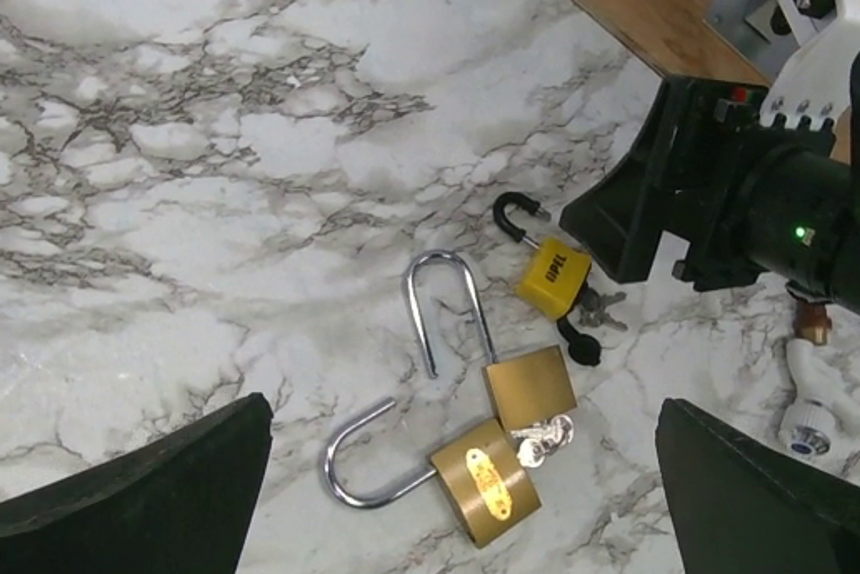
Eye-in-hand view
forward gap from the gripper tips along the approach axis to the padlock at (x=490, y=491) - 4.1 inches
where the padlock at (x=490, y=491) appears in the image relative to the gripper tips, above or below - below
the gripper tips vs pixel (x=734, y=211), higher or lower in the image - lower
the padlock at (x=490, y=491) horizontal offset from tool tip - right by 0.3 inches
